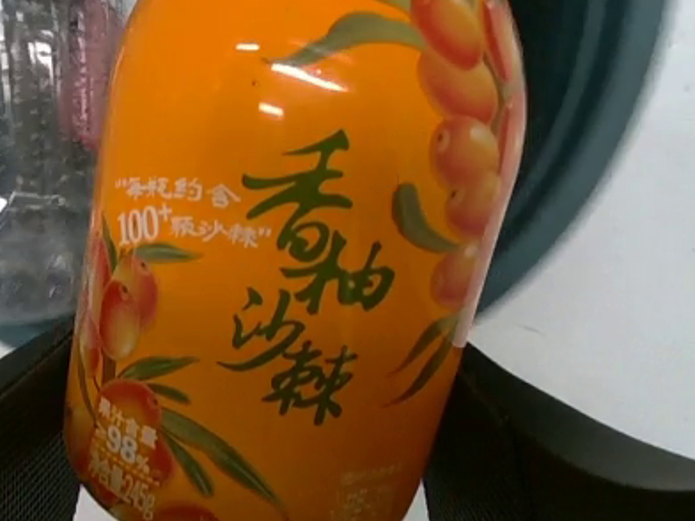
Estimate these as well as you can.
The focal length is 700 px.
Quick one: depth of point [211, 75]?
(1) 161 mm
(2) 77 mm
(2)
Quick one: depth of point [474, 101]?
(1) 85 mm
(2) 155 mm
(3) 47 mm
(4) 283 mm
(1)
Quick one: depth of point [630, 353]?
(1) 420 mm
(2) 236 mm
(1)
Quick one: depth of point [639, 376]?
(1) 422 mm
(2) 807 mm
(1)
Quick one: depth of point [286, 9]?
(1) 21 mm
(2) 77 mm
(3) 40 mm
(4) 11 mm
(2)
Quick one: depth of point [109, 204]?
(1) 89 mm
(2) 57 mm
(1)
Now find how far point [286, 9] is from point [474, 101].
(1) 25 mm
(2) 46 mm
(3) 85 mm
(1)
